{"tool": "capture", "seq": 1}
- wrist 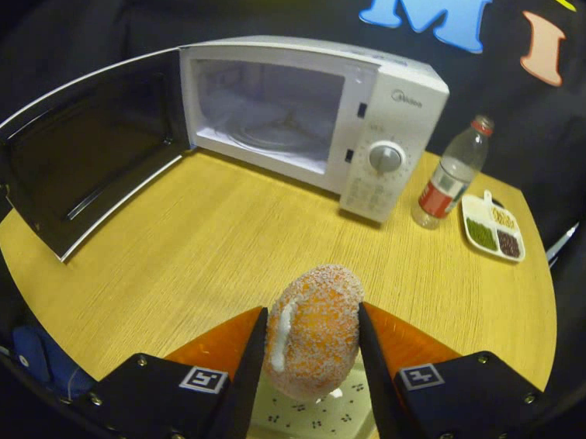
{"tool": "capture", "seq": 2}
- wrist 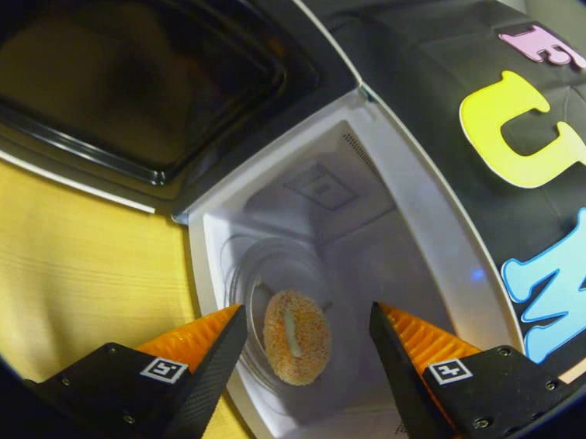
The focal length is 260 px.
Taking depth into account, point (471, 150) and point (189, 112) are 56.1 cm apart.
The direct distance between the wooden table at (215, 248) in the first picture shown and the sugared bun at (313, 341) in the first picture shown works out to 23.5 cm.
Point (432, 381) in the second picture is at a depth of 6.1 cm.
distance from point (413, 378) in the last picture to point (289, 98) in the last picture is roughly 20.0 cm
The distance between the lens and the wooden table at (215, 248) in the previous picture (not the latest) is 32.0 cm.
